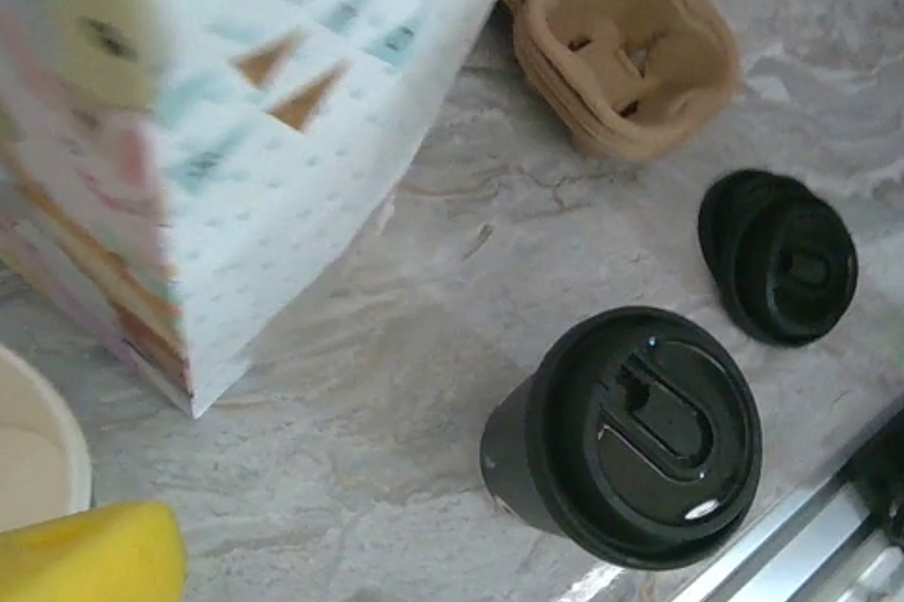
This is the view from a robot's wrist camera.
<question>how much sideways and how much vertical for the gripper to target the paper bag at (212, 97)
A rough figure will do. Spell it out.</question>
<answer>Left by five centimetres, up by five centimetres</answer>
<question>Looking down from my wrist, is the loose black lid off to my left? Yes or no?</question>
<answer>No</answer>
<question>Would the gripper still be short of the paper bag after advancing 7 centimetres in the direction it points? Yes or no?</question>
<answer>No</answer>
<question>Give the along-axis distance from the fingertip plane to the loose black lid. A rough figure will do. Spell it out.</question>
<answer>Twenty-nine centimetres</answer>
